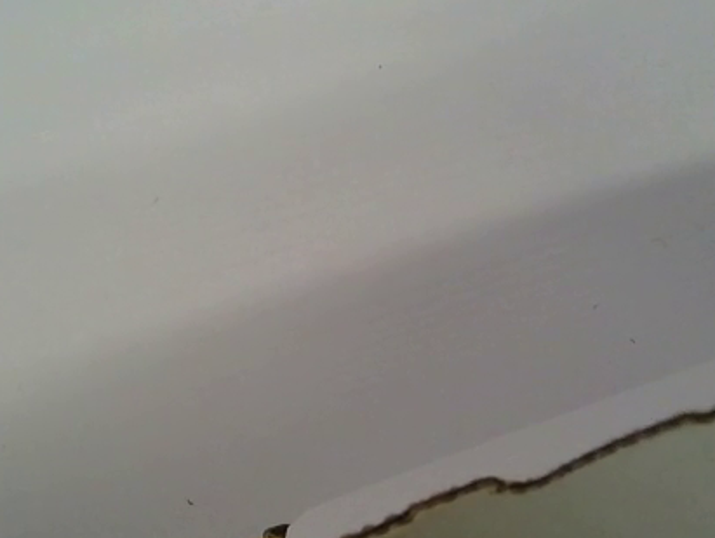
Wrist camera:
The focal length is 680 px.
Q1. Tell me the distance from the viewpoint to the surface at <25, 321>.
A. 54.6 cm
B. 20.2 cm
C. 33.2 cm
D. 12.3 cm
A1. B. 20.2 cm

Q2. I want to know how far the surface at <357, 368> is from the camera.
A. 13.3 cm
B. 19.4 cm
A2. B. 19.4 cm

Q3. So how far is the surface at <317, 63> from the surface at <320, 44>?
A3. 0.8 cm

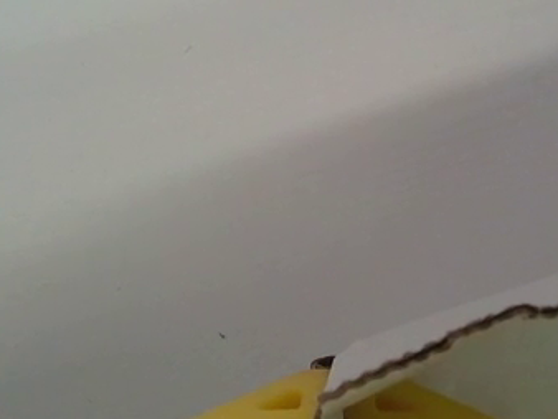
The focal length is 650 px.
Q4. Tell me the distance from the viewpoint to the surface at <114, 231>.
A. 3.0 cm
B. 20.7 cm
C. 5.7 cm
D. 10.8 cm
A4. B. 20.7 cm

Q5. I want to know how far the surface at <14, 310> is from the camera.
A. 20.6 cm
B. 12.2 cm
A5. A. 20.6 cm

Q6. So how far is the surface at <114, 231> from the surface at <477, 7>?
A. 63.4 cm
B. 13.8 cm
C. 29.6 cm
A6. B. 13.8 cm

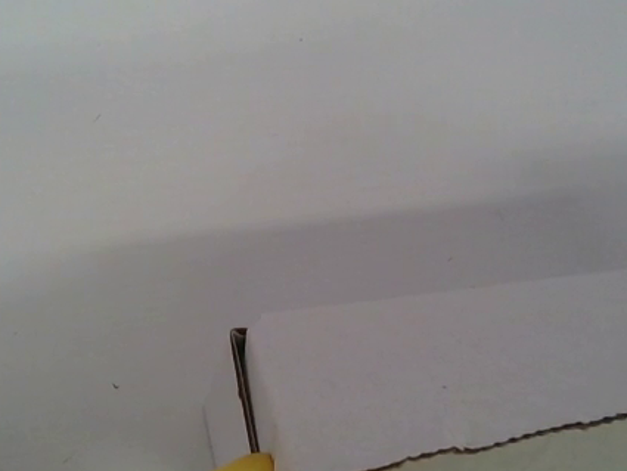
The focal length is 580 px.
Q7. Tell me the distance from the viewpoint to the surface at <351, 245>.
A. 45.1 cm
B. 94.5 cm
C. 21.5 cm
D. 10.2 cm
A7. C. 21.5 cm

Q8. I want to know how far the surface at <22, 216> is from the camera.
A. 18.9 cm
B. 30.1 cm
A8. A. 18.9 cm

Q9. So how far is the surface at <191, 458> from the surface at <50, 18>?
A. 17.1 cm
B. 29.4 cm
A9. A. 17.1 cm

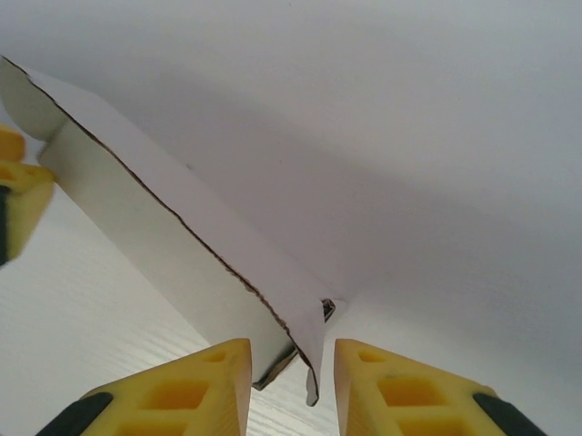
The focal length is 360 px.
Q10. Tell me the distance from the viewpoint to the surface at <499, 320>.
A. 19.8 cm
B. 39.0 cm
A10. A. 19.8 cm

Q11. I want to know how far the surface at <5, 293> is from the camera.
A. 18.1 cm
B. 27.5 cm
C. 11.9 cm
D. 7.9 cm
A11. B. 27.5 cm

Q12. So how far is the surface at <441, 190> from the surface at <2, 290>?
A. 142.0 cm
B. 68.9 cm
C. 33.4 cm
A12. C. 33.4 cm

